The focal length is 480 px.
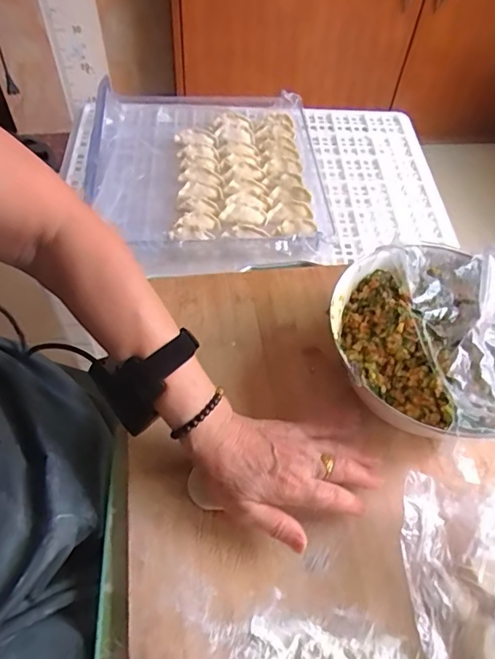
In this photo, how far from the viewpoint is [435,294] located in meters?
0.458

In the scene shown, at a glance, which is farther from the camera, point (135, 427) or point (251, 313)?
point (251, 313)

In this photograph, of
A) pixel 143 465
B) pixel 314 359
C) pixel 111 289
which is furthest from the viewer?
pixel 314 359

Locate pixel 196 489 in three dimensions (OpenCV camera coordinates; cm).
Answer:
(-4.2, 13.1, 39.5)

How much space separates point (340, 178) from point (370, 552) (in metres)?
0.652

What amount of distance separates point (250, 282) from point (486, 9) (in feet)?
3.853

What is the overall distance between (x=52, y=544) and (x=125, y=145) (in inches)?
27.61

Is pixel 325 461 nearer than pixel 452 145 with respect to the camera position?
Yes

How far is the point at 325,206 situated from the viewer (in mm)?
793

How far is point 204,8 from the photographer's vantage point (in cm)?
116.7

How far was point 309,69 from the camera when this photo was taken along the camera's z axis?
1391 mm

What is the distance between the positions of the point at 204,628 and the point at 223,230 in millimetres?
532

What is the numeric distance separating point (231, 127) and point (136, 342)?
64.2cm

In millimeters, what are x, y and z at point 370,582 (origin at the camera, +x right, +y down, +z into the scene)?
(100, 205, 392)

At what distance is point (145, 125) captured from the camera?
35.23 inches

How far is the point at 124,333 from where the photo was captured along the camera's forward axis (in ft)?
1.157

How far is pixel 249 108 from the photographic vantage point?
3.019 ft

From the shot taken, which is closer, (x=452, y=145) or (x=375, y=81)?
(x=375, y=81)

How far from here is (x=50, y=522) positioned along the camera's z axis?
1.215 ft

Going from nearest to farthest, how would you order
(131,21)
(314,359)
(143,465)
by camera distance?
1. (143,465)
2. (314,359)
3. (131,21)

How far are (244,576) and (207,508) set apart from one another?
6.1cm

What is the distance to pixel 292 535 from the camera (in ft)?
1.216

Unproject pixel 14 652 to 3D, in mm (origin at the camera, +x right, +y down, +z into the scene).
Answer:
(-164, 228, 342)
